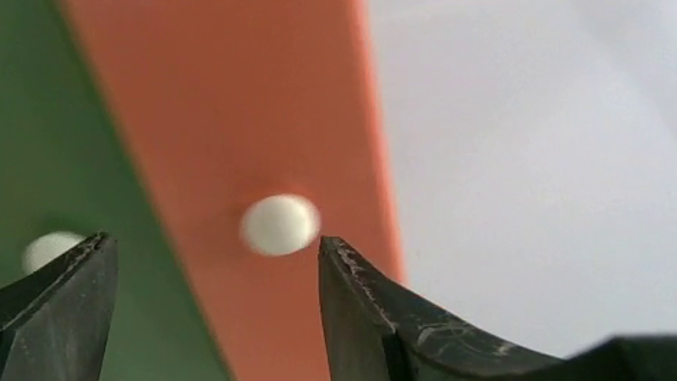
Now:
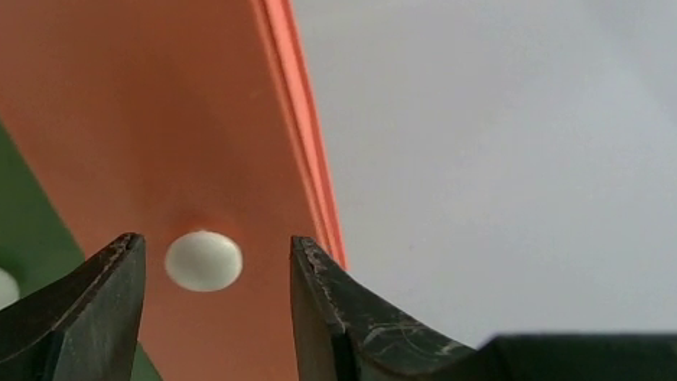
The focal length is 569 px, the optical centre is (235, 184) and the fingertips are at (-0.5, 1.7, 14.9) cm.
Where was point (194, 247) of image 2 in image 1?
[274, 210]
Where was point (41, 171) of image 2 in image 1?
[132, 137]
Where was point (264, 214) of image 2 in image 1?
[342, 179]
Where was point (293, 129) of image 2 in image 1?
[369, 99]
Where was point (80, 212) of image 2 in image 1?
[169, 178]
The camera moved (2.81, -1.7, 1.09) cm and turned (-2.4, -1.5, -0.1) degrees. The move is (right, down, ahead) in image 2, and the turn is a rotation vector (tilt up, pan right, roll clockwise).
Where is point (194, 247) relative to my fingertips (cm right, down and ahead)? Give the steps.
Same point in image 1: (274, 210)
Lens distortion: small
With the camera's turn undone = (274, 210) rotated by (2.4, 1.5, 0.1) degrees = (289, 186)
Disparity in x = 289 - 194 = 95 px
Pixels from centre = 289 - 235 = 54 px
Depth = (focal length * move right - pixels from centre * move ahead) / disparity = (569 * 2.81 - 54 * 1.09) / 95 = (1598.89 - 58.86) / 95 = 1540.03 / 95 = 16.2 cm
Right of the camera = (x - centre x) * depth / focal length = (194 - 235) * 16.2 / 569 = -1.2 cm
Down from the camera = (y - centre y) * depth / focal length = (247 - 184) * 16.2 / 569 = 1.8 cm
From the fingertips = (right, down, depth) - fingertips = (-1.2, 1.8, 16.2) - (-0.5, 1.7, 14.9) = (-0.7, 0.1, 1.3) cm
If I closed now, would that point be between the fingertips? maybe
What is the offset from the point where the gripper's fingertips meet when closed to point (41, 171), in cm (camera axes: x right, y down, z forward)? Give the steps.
Same point in image 1: (132, 137)
Lens distortion: small
With the camera's turn undone = (132, 137) rotated by (2.4, 1.5, 0.1) degrees = (147, 113)
Disparity in x = 147 - 41 = 106 px
Pixels from centre = 147 - 235 = -88 px
Depth = (focal length * move right - pixels from centre * move ahead) / disparity = (569 * 2.81 - (-88) * 1.09) / 106 = (1598.89 - (-95.92)) / 106 = 1694.81 / 106 = 16.0 cm
Right of the camera = (x - centre x) * depth / focal length = (41 - 235) * 16.0 / 569 = -5.5 cm
Down from the camera = (y - centre y) * depth / focal length = (171 - 184) * 16.0 / 569 = -0.4 cm
From the fingertips = (right, down, depth) - fingertips = (-5.5, -0.4, 16.0) - (-0.5, 1.7, 14.9) = (-5.0, -2.1, 1.1) cm
If I closed now, would that point be between the fingertips? no
